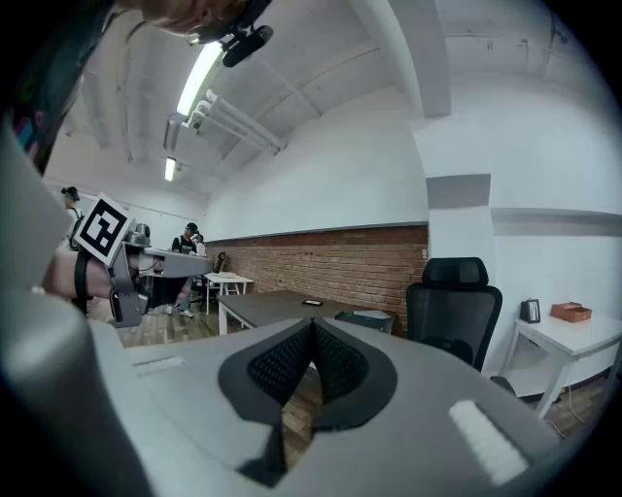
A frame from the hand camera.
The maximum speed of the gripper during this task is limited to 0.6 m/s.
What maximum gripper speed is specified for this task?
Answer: 0.6 m/s
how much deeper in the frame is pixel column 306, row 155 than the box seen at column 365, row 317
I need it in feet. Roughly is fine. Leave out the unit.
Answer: 3
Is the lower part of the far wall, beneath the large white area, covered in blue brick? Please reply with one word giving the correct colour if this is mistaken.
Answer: Brown
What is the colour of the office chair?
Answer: Black
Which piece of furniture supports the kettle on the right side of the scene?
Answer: The white table
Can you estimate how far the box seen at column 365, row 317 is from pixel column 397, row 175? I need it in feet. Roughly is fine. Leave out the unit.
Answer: 3
